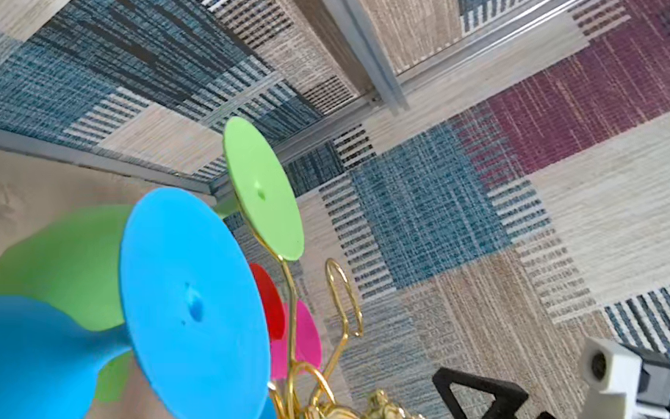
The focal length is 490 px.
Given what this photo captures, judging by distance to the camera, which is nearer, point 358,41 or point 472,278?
point 358,41

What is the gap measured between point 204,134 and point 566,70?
573 millimetres

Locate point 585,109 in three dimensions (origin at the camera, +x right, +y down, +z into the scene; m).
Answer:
(0.365, -0.145, 0.841)

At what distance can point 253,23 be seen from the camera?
0.573m

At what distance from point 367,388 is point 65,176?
1.986ft

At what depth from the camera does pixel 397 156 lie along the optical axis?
913mm

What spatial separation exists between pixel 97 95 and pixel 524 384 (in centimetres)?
72.9

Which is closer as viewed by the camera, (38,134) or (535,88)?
(38,134)

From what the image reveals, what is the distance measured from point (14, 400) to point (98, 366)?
30mm

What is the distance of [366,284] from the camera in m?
0.911

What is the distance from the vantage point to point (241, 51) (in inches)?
24.30

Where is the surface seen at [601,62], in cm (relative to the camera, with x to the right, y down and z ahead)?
(38.7, -20.9, 84.1)

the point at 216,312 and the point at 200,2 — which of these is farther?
the point at 200,2

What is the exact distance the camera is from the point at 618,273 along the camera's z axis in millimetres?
811

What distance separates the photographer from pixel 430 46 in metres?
0.844

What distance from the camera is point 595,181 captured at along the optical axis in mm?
828

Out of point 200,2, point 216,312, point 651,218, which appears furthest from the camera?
point 651,218

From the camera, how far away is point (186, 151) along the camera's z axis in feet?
2.603

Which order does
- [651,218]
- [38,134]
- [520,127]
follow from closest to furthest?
[38,134]
[651,218]
[520,127]

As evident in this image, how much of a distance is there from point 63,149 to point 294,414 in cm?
52.1

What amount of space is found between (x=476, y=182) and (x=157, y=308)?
79.2 cm

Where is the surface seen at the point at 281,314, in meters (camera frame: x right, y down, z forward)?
(-0.067, 0.114, 0.579)

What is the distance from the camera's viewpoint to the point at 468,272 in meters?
0.866
